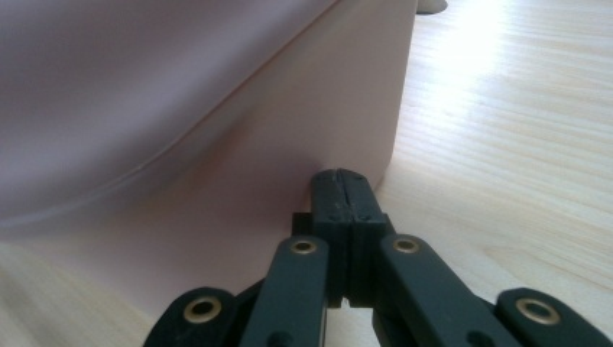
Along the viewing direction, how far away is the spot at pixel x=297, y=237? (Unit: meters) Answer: 0.075 meters.
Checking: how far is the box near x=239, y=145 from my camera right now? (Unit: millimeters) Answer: 73 millimeters.
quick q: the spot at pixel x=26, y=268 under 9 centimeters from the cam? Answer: No.
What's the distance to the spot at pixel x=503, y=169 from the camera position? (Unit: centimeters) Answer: 19.2 centimeters.
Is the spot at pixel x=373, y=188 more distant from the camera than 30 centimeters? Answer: No.
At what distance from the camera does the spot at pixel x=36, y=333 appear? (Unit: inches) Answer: 6.4 inches.
